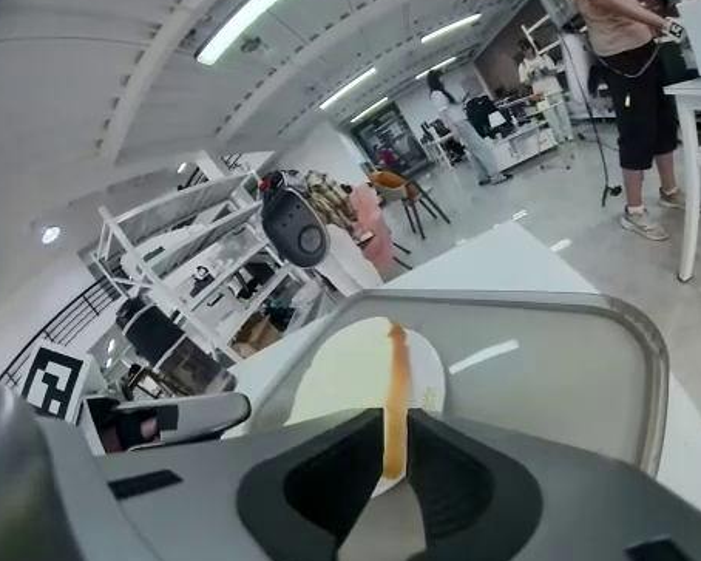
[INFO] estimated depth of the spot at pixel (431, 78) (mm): 2249
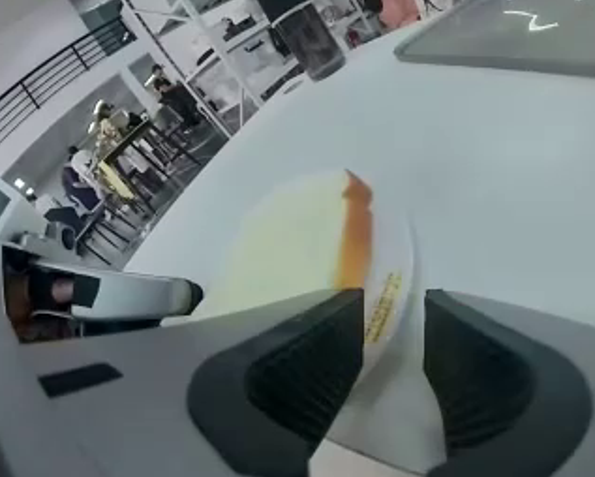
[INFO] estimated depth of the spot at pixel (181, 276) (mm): 337
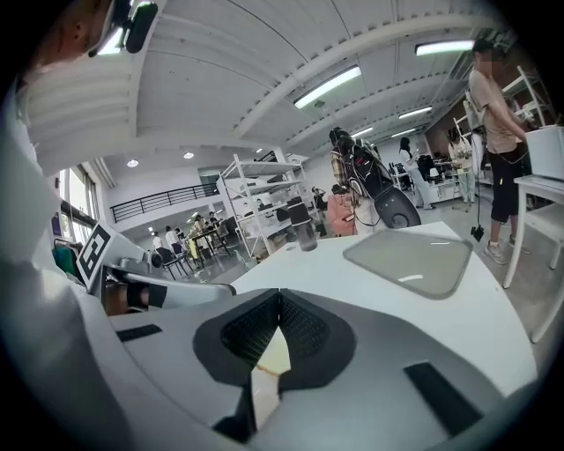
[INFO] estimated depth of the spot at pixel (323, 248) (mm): 588
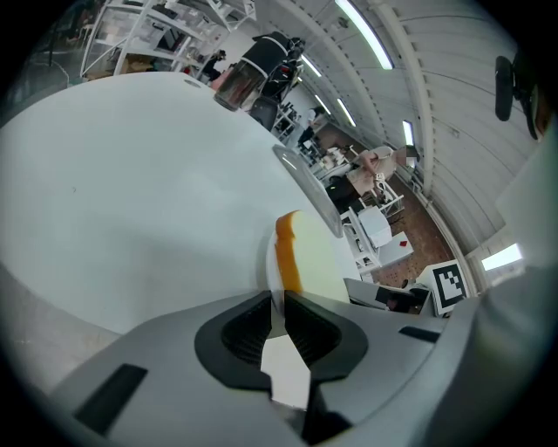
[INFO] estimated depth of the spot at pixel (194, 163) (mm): 136
